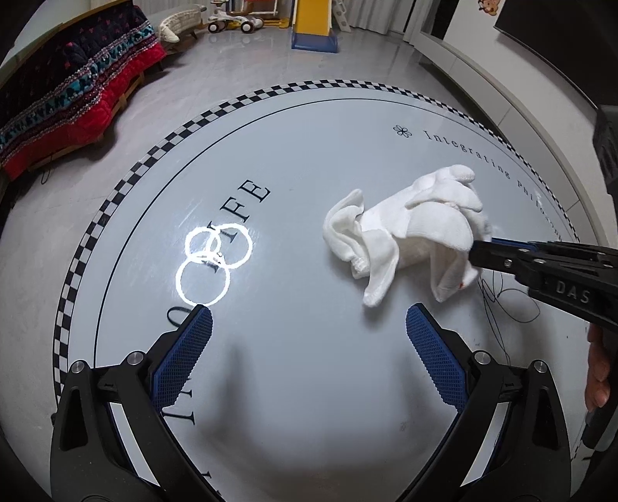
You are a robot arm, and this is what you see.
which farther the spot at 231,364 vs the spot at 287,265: The spot at 287,265
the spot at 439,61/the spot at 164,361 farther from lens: The spot at 439,61
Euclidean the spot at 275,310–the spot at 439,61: 2126 mm
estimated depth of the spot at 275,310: 143 mm
